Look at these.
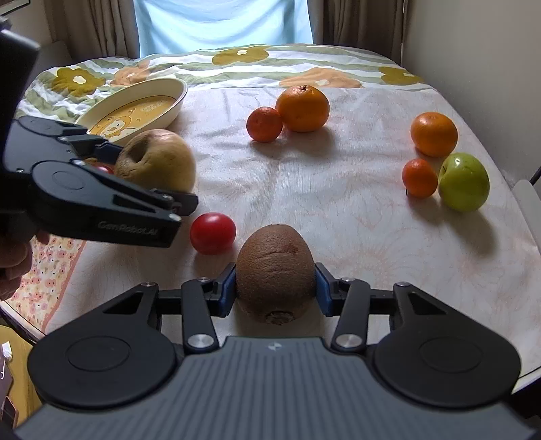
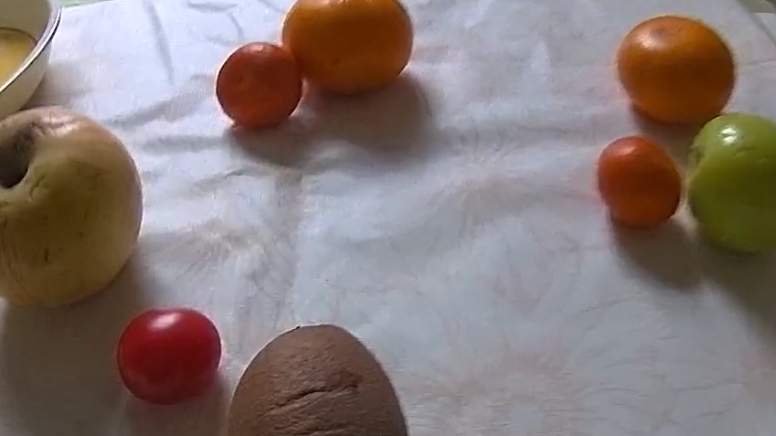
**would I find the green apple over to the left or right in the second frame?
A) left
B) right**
B)

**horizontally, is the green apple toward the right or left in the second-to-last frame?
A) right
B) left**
A)

